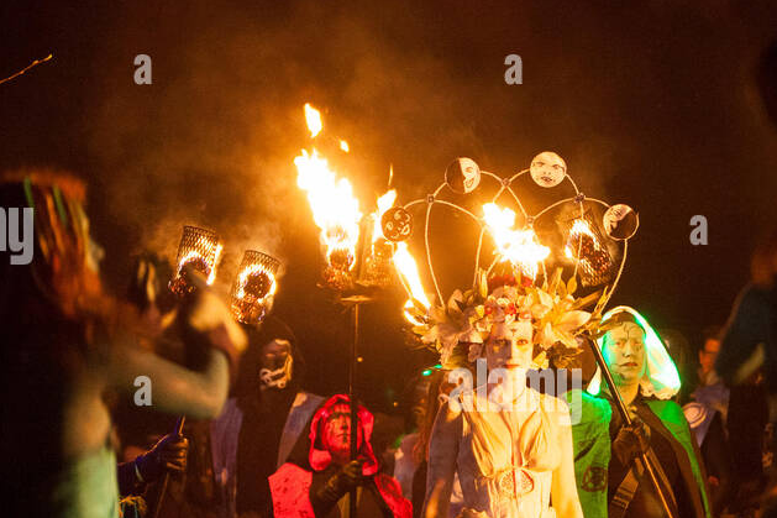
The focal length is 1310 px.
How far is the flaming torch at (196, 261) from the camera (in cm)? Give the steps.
Opposite edges: (194, 225), (179, 297)
Physical size ~ 23.4 cm
Size in pixels = sqrt((194 - 179)**2 + (297 - 225)**2) = 74 px
Depth = focal length * physical size / size in pixels = 1310 * 23.4 / 74 = 414.2 cm
